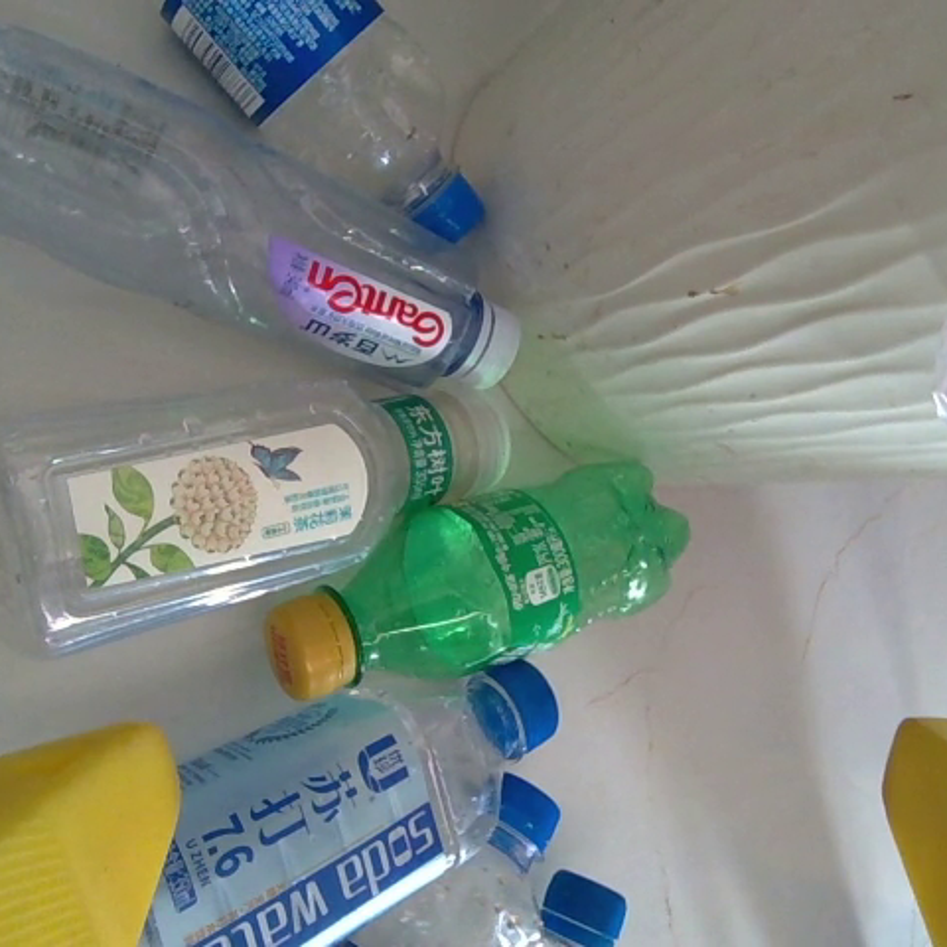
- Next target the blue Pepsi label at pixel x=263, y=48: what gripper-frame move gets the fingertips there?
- Left 3.1 inches; up 3.4 inches; forward 7.6 inches.
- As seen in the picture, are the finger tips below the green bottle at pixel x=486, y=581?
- Yes.
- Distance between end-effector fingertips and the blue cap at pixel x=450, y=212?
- ~8.9 inches.
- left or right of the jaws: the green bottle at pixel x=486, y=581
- Left.
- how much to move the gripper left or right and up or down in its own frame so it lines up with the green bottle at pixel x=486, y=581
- Left 0.5 inches; down 2.5 inches.
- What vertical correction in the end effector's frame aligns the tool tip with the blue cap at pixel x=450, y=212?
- Up 1.4 inches.
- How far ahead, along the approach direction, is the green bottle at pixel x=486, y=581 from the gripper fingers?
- ~5.3 inches.
